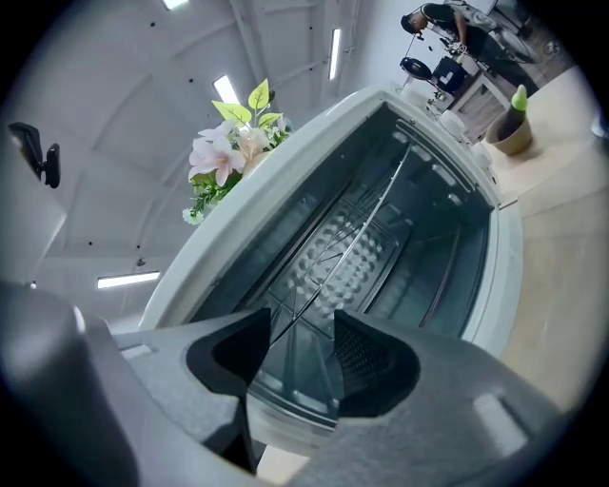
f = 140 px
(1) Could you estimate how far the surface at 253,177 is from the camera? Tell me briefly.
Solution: 0.084 m, roughly.
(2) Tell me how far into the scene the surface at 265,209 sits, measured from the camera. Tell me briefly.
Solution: Roughly 0.088 m from the viewpoint.
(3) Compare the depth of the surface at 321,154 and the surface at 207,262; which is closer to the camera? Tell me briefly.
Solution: That would be the surface at 207,262.
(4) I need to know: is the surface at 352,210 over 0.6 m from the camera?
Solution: no
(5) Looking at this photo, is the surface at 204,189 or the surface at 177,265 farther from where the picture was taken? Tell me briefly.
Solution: The surface at 204,189 is more distant.
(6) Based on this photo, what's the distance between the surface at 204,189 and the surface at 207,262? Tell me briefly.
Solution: About 0.171 m apart.
